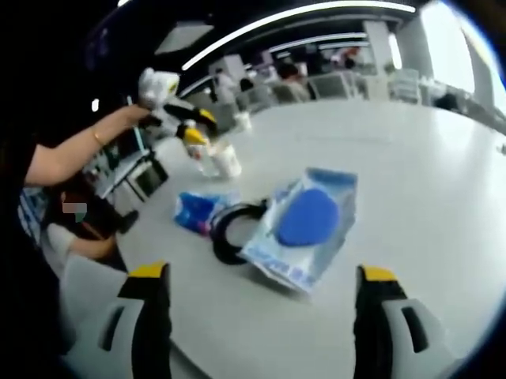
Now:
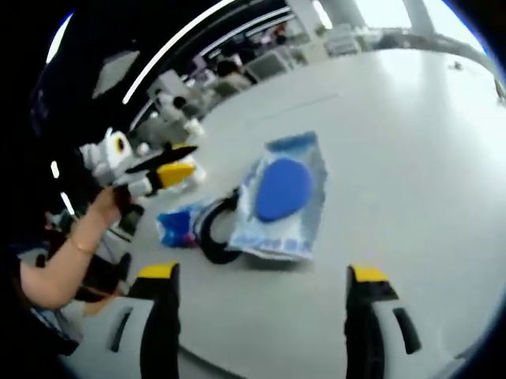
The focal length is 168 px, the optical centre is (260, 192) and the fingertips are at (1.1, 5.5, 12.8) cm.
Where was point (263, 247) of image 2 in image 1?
[272, 267]
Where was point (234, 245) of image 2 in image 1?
[246, 254]
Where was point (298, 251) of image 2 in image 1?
[300, 282]
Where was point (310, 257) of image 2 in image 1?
[308, 292]
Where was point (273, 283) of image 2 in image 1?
[274, 305]
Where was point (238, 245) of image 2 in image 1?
[250, 256]
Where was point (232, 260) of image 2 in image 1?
[238, 266]
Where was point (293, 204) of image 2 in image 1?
[313, 238]
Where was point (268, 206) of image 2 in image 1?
[290, 230]
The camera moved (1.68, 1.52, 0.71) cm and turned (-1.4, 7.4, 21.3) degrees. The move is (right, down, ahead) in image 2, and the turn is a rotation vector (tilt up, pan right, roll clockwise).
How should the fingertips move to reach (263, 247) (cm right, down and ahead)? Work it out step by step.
Match in image 1: (272, 267)
Lens distortion: too large to triangulate
Depth ≈ 17.5 cm
Right of the camera ≈ 0.3 cm
Down from the camera ≈ 6.0 cm
From the fingertips = (right, down, depth) - fingertips = (0.3, 6.0, 17.5) - (1.1, 5.5, 12.8) = (-0.8, 0.5, 4.7) cm
Is that point where the fingertips would close? no
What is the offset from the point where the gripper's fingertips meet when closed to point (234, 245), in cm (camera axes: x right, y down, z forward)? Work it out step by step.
Match in image 1: (246, 254)
Lens distortion: too large to triangulate
Depth ≈ 18.5 cm
Right of the camera ≈ -3.0 cm
Down from the camera ≈ 6.1 cm
From the fingertips = (right, down, depth) - fingertips = (-3.0, 6.1, 18.5) - (1.1, 5.5, 12.8) = (-4.1, 0.6, 5.7) cm
Is that point where the fingertips would close? no
